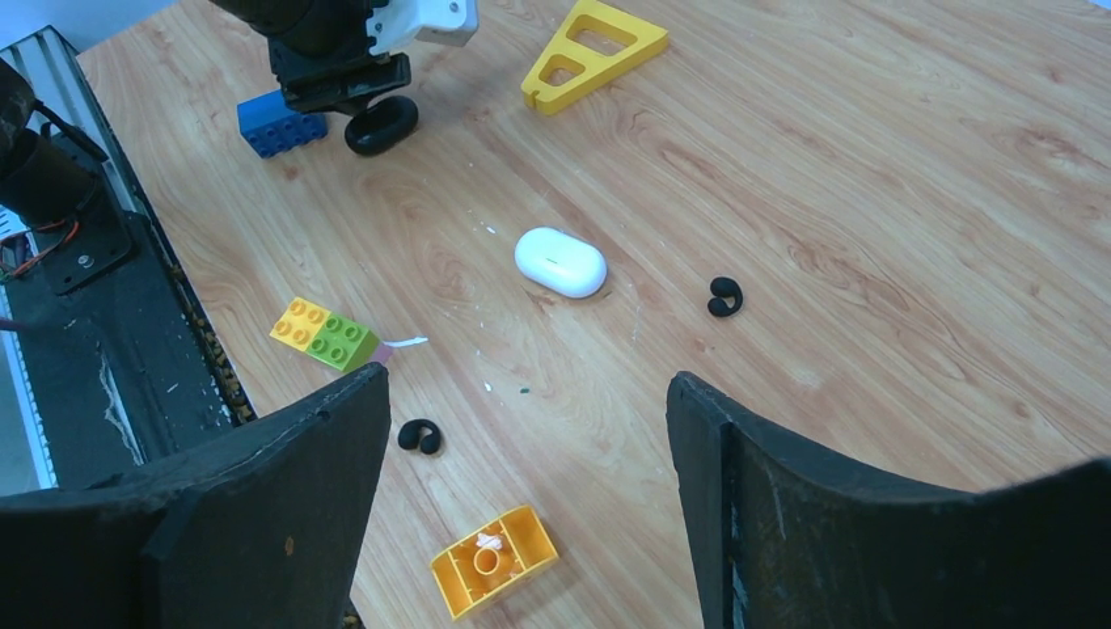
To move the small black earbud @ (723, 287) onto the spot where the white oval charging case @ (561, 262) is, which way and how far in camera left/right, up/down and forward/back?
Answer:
left 10.6 cm; up 1.7 cm; forward 1.0 cm
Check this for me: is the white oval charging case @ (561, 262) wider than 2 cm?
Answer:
yes
